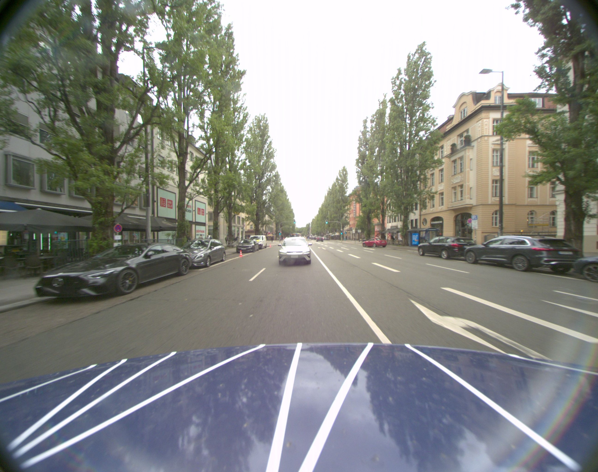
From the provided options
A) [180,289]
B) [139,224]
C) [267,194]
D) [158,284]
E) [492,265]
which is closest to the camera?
[180,289]

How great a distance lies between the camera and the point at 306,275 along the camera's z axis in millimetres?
8853

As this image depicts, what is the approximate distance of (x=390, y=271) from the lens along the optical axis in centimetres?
939

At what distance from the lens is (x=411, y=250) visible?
77.4ft

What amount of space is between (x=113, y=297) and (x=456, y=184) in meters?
38.6

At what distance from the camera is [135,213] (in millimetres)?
22078

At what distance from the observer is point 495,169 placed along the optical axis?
88.2ft

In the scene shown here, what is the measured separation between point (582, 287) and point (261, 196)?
4350 centimetres

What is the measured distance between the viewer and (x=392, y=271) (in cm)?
943

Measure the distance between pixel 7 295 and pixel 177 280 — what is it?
4.41 metres

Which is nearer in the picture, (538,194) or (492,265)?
(492,265)

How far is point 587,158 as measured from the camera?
34.9ft

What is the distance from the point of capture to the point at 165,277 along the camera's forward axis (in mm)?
7760

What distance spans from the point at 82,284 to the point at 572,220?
22338 mm

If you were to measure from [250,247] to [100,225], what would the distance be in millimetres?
11965

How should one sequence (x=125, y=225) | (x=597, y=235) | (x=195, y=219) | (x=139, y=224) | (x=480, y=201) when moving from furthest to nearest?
(x=195, y=219) > (x=480, y=201) > (x=597, y=235) > (x=139, y=224) > (x=125, y=225)

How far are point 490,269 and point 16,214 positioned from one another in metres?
23.1

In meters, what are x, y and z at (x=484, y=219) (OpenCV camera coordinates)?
(23.73, -2.49, 27.02)

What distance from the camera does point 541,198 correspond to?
27847mm

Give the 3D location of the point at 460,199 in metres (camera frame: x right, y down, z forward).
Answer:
(23.02, -5.64, 30.14)

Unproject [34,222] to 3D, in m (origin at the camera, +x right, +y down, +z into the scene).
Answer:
(-11.48, -0.66, 9.08)

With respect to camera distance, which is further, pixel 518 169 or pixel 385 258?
pixel 518 169

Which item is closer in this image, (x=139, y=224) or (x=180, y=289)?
(x=180, y=289)
